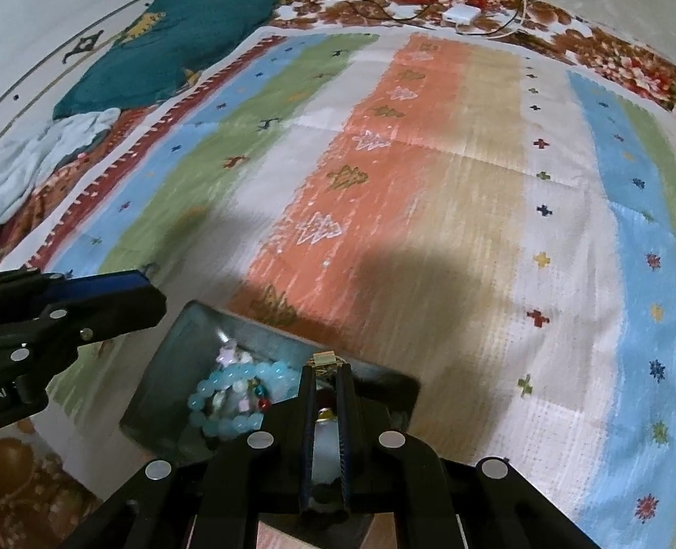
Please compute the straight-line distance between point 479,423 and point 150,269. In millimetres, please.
308
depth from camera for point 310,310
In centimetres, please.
24
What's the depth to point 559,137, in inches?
13
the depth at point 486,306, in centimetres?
23
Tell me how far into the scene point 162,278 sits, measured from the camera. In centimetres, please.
27
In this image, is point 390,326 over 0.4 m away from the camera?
no
